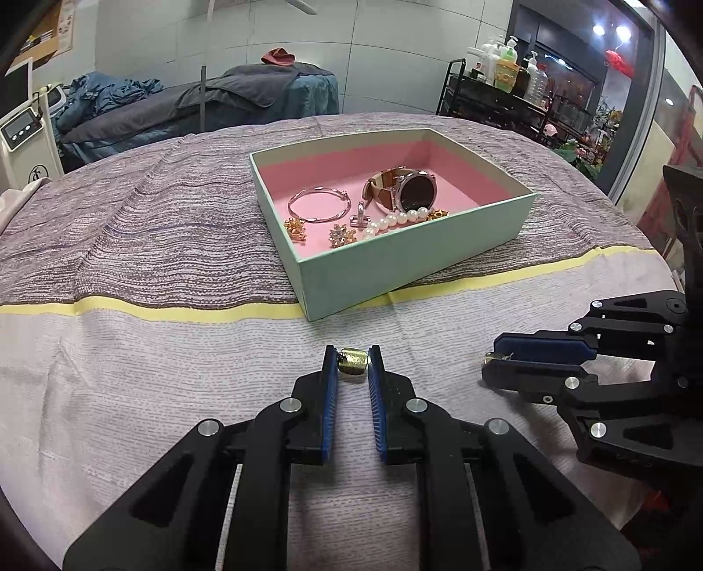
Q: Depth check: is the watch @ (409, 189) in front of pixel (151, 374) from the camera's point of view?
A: no
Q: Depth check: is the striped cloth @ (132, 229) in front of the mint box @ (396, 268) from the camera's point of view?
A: no
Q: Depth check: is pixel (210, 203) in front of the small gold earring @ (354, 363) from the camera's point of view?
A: no
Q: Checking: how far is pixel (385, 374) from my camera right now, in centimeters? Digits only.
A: 10.1
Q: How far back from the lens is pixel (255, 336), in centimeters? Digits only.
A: 14.1
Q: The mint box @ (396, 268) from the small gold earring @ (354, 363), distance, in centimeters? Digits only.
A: 5.9
